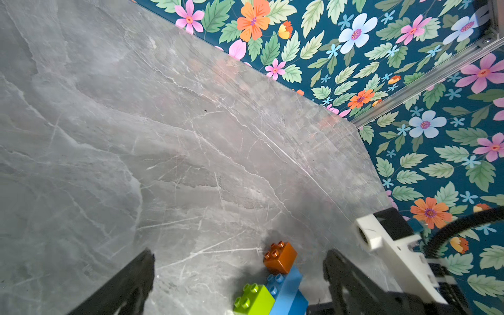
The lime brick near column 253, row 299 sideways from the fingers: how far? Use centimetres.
1.0 centimetres to the right
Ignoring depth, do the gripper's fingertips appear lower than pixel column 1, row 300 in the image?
no
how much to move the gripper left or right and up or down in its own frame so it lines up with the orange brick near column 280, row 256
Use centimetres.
4.6 centimetres to the right and 11.0 centimetres down
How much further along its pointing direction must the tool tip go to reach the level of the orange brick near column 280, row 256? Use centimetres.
8.0 centimetres
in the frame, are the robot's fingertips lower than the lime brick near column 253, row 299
no
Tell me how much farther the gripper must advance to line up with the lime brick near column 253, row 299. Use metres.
0.038 metres
